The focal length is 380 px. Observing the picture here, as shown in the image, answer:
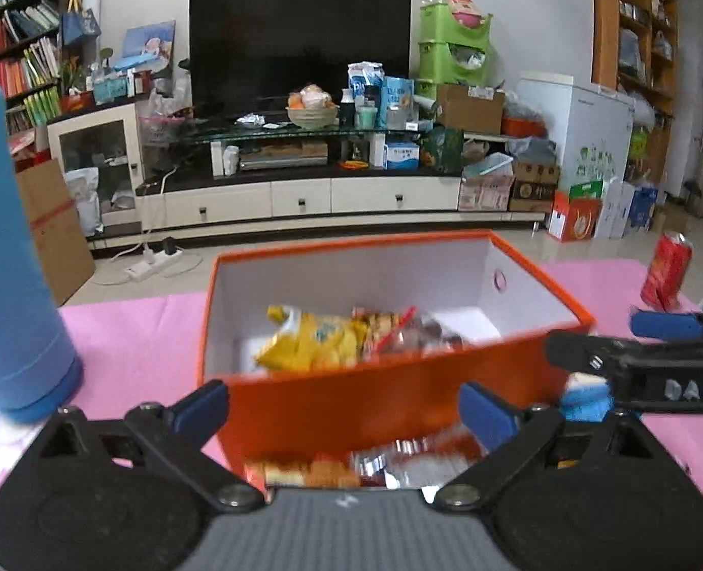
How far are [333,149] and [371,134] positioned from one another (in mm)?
177

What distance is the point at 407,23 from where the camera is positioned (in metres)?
1.410

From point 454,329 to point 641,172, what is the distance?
235.9 cm

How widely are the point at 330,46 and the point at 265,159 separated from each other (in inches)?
24.04

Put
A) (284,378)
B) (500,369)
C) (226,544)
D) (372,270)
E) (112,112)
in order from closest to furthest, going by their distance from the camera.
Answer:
(226,544), (284,378), (500,369), (372,270), (112,112)

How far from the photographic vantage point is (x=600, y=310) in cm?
41.2

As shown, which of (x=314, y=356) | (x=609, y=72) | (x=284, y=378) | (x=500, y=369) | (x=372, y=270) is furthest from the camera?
(x=609, y=72)

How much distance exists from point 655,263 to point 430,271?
38.7 cm

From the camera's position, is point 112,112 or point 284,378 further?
point 112,112

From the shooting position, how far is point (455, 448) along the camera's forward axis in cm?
22.9

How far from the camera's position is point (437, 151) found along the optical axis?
146.1 cm

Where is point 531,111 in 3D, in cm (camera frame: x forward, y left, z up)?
(151.7, -85.2, 82.7)

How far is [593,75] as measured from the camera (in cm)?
187.6

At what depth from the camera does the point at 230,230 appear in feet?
4.810

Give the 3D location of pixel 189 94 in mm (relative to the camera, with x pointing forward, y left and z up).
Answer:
(1491, 753, 893)

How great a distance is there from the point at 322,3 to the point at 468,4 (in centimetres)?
75.2

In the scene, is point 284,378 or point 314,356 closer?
point 284,378

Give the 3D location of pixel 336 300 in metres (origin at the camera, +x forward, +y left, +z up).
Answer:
(0.366, 0.014, -0.015)

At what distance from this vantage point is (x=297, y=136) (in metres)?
1.435

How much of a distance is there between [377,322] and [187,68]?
1805mm

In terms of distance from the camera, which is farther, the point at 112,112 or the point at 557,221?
the point at 557,221

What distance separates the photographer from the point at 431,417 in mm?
236

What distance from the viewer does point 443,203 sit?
1587 millimetres
